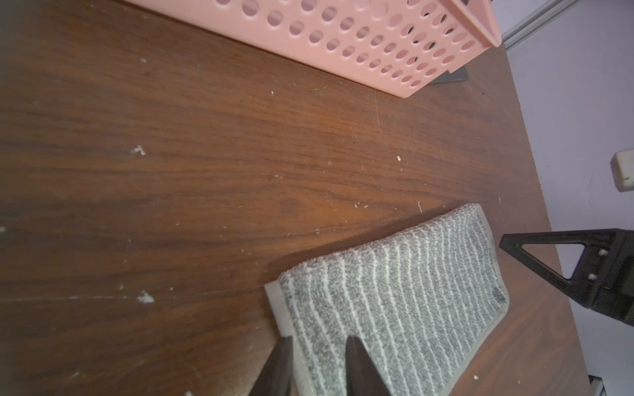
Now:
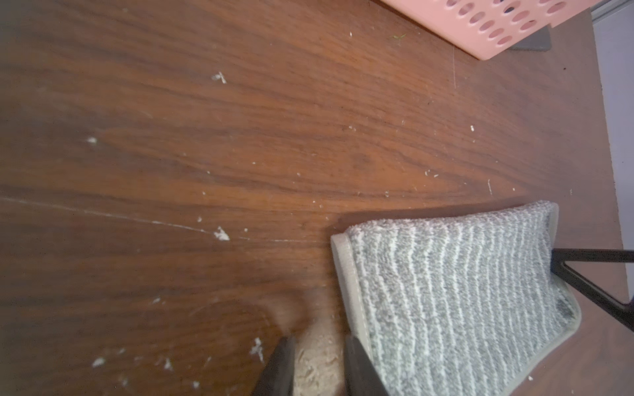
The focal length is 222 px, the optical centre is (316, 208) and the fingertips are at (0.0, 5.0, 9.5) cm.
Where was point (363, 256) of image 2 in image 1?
[295, 299]
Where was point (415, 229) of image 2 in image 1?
[344, 261]
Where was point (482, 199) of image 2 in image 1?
[414, 220]
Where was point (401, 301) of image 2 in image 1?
[337, 329]
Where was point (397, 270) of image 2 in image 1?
[332, 301]
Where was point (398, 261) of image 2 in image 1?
[333, 292]
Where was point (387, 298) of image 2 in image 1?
[322, 330]
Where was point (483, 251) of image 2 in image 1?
[412, 263]
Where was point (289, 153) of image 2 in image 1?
[214, 210]
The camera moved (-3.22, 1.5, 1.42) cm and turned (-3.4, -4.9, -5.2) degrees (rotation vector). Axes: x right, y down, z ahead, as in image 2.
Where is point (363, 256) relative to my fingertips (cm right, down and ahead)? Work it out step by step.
In image 1: (295, 299)
Lens distortion: small
Without the rotation = (295, 299) rotated by (3.4, 4.9, 5.2) degrees = (307, 282)
Disparity in x = 307 − 363 = -56 px
Pixels from centre = 307 − 316 = -9 px
Depth = (focal length × move right − pixels from centre × move ahead) / disparity = (222 × (-3.22) − (-9) × 1.42) / (-56) = (-714.84 − (-12.78)) / (-56) = -702.06 / (-56) = 12.5 cm
Right of the camera ≈ 2.6 cm
Down from the camera ≈ 2.5 cm
Offset = (right, down, depth) − fingertips = (2.6, 2.5, 12.5) − (0.0, 5.0, 9.5) = (2.6, -2.5, 3.0) cm
Would closing now pinch that exact spot? no
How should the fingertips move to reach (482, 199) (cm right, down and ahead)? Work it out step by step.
In image 1: (414, 220)
Lens distortion: small
Without the rotation = (414, 220) rotated by (3.4, 4.9, 5.2) degrees = (436, 217)
Disparity in x = 436 − 482 = -46 px
Pixels from centre = 436 − 316 = 120 px
Depth = (focal length × move right − pixels from centre × move ahead) / disparity = (222 × (-3.22) − 120 × 1.42) / (-46) = (-714.84 − 170.4) / (-46) = -885.24 / (-46) = 19.2 cm
Right of the camera = (x − centre x) × depth / focal length = (482 − 316) × 19.2 / 222 = 14.4 cm
Down from the camera = (y − centre y) × depth / focal length = (199 − 208) × 19.2 / 222 = -0.8 cm
Offset = (right, down, depth) − fingertips = (14.4, -0.8, 19.2) − (0.0, 5.0, 9.5) = (14.4, -5.8, 9.7) cm
Would closing now pinch that exact spot? no
